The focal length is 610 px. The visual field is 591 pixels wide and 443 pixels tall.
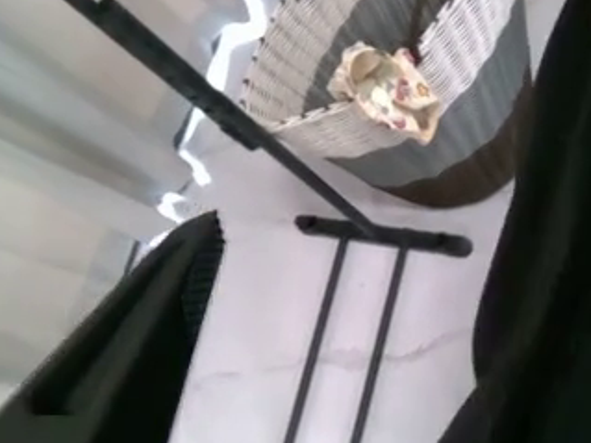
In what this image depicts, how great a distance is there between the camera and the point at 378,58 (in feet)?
2.499

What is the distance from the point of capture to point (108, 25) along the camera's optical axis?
0.698 metres

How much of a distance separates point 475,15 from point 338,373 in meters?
0.721

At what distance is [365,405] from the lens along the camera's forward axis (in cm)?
114.5

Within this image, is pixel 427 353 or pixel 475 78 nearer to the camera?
pixel 475 78

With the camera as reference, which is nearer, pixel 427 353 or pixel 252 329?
pixel 427 353

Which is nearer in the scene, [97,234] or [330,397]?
[330,397]

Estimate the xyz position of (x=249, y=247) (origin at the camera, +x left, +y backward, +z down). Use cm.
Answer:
(9.9, -143.3, 6.1)

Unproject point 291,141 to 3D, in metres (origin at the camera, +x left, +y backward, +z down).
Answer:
(0.001, -0.951, -0.123)

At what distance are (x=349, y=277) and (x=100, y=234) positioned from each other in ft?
1.954

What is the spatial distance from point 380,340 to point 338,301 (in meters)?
0.132

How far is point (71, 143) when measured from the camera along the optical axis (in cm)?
134.5

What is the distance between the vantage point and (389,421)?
1.109m

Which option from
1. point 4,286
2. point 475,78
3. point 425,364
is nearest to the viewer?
point 475,78

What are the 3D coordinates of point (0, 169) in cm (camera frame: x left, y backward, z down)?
(54.7, -125.4, -9.6)

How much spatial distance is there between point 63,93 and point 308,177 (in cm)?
57.1

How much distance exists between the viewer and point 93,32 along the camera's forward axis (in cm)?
136.5

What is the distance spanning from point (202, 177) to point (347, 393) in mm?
681

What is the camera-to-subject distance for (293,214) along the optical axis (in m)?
1.403

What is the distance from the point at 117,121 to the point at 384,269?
0.656 m

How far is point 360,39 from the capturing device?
1149mm

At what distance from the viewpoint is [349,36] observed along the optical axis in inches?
44.40

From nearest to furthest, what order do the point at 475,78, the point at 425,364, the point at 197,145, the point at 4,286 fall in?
the point at 475,78
the point at 425,364
the point at 4,286
the point at 197,145
